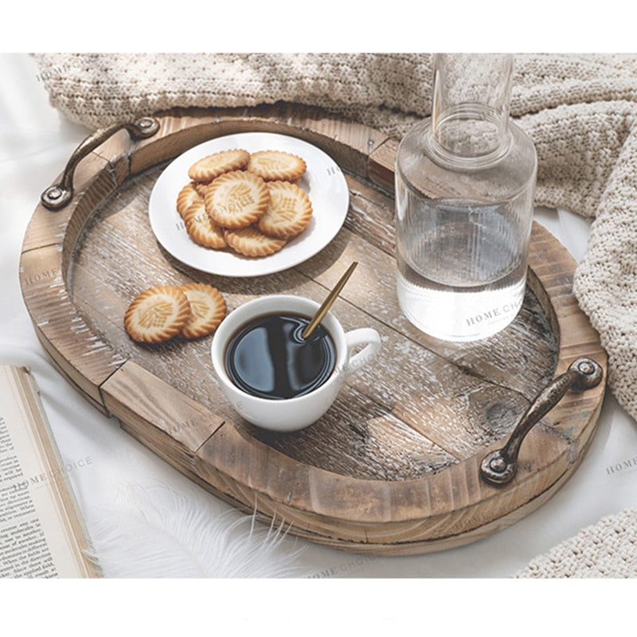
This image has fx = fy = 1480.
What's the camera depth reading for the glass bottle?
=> 103.7 centimetres
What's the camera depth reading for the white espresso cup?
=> 93.1 centimetres
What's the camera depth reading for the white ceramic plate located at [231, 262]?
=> 105.5 centimetres
